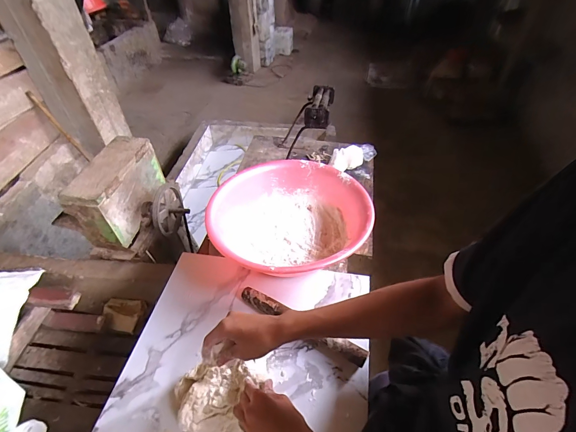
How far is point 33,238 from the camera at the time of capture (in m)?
1.496

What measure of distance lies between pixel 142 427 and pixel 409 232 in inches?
65.04

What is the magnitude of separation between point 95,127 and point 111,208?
3.335 ft

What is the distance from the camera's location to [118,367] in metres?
1.034

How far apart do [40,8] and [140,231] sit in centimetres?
111.5

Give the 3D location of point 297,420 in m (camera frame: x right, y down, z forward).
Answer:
(0.014, 0.305, 0.464)

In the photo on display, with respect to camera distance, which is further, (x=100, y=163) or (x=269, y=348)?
(x=100, y=163)

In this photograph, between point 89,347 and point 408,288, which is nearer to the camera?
point 408,288

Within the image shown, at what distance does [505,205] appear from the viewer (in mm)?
1861

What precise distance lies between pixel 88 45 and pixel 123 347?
1.482 m

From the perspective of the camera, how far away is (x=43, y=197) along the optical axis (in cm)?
155.1

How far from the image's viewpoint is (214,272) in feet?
2.638

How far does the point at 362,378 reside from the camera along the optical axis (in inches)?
23.97

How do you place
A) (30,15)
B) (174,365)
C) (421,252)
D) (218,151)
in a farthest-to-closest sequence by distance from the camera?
1. (218,151)
2. (421,252)
3. (30,15)
4. (174,365)

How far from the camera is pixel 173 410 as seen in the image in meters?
0.583

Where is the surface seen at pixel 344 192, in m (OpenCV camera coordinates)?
(0.161, -0.067, 0.887)

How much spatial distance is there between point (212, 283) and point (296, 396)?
33.2cm

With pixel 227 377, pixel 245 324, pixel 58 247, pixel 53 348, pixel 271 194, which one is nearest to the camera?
pixel 245 324

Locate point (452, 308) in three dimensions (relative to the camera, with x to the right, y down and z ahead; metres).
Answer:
(0.209, 0.118, 0.395)

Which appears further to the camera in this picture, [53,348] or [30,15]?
[30,15]

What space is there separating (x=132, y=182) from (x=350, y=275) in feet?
2.665

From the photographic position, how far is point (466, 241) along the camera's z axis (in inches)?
75.46

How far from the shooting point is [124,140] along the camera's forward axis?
3.720ft
